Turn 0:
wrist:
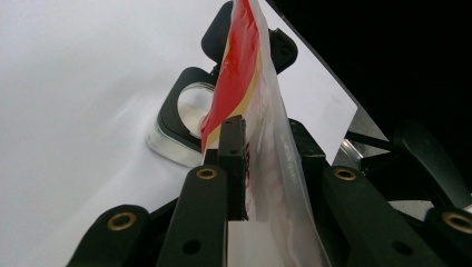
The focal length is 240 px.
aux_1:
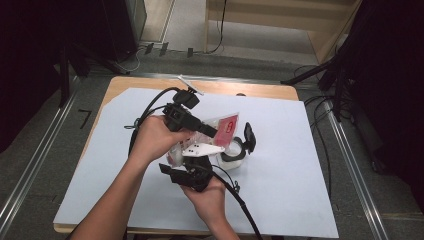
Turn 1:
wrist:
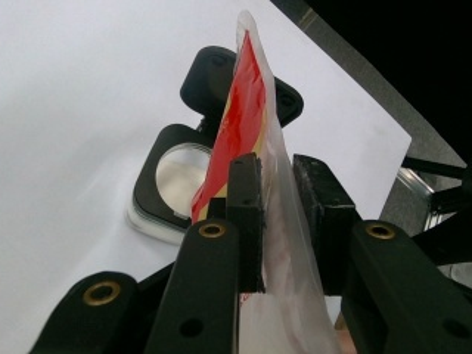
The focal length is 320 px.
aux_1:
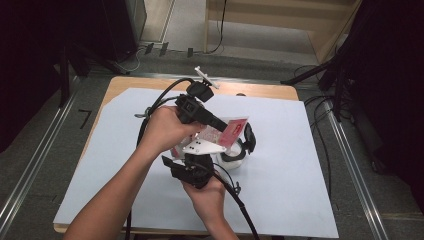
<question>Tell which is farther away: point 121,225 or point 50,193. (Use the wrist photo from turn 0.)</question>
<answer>Point 50,193</answer>
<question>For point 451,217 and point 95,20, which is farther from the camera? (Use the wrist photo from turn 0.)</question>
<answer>Point 95,20</answer>
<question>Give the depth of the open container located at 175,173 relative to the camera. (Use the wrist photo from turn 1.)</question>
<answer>~0.314m</answer>
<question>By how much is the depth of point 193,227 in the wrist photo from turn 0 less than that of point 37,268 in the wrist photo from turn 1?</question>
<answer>0.193m</answer>
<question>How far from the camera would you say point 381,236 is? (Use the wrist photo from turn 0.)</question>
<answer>~0.052m</answer>
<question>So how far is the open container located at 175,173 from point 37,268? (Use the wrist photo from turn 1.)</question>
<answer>~0.136m</answer>
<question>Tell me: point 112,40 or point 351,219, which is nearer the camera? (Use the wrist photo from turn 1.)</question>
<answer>Point 351,219</answer>
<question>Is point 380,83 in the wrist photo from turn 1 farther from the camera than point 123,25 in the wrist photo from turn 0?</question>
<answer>Yes</answer>
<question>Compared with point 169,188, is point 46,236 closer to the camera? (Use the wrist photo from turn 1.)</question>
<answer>Yes</answer>
